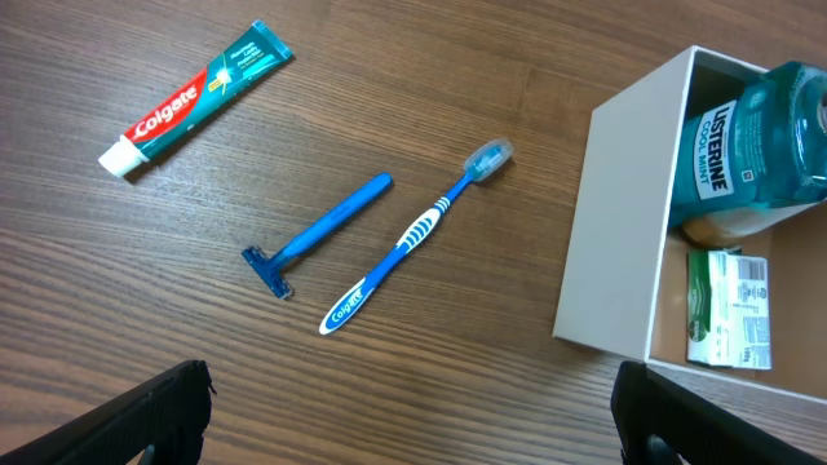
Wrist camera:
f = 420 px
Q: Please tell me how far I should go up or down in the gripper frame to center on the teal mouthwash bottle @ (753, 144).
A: It's 2.1 cm up in the gripper's frame.
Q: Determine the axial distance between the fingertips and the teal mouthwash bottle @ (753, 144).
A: I'd say 13.6 cm.
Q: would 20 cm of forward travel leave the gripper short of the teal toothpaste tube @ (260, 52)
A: yes
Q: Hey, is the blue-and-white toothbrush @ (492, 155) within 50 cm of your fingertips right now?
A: yes
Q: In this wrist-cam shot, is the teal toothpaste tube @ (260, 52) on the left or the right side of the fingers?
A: Left for the teal toothpaste tube @ (260, 52).
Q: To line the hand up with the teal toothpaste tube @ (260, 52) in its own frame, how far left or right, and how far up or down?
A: Move the gripper 10.8 cm left and 5.8 cm up.
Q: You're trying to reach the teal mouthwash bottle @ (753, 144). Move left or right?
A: The answer is right.
